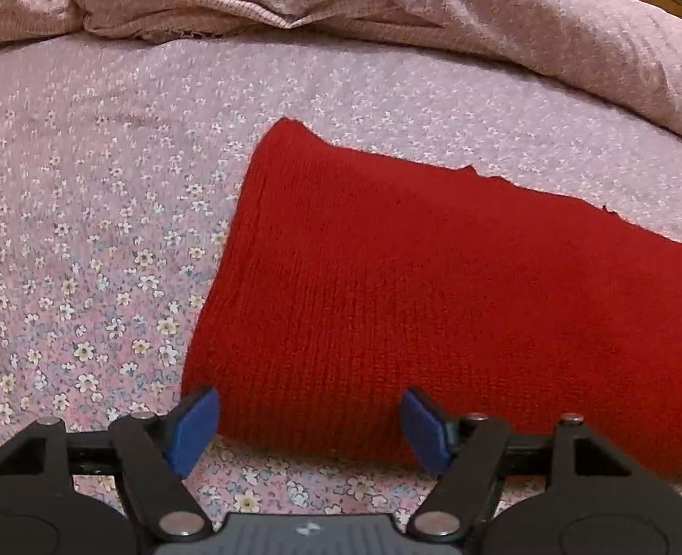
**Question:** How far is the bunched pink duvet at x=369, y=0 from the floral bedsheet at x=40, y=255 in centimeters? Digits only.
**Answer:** 46.6

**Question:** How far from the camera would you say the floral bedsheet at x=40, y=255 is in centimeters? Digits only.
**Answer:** 22.9

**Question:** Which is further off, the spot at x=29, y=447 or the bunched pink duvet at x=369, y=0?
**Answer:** bunched pink duvet at x=369, y=0

